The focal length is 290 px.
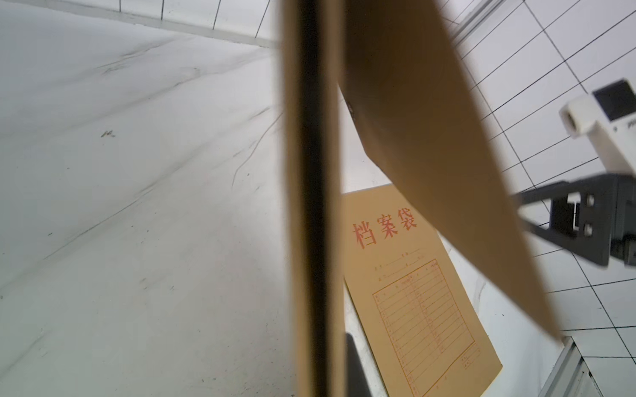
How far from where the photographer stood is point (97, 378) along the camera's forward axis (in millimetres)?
246

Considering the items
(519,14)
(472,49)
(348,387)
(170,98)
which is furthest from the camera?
(472,49)

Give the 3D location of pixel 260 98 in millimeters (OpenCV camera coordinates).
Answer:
(-91, -152, 456)

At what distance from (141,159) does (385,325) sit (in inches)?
14.59

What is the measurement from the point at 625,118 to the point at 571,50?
463 mm

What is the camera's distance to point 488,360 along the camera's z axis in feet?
1.61

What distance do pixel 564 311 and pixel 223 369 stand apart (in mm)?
745

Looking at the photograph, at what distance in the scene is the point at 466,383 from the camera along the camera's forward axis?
44.7cm

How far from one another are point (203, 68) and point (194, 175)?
16.8cm

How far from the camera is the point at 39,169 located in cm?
27.7

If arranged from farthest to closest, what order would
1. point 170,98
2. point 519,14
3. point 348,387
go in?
point 519,14
point 170,98
point 348,387

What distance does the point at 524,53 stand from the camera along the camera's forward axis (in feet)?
2.02

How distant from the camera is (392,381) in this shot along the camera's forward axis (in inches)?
14.99

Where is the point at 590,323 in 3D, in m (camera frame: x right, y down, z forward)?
(0.585, 0.249, 0.612)

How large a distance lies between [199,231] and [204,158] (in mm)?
91

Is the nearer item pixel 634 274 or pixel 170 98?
pixel 170 98

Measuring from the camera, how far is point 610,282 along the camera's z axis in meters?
0.58

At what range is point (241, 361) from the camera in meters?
0.30

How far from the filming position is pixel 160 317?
0.28m

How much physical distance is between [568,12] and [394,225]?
0.55 metres

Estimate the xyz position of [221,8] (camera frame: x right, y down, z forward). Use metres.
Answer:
(-0.152, -0.283, 0.445)

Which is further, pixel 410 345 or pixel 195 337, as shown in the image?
pixel 410 345

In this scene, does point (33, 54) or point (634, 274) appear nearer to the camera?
point (33, 54)
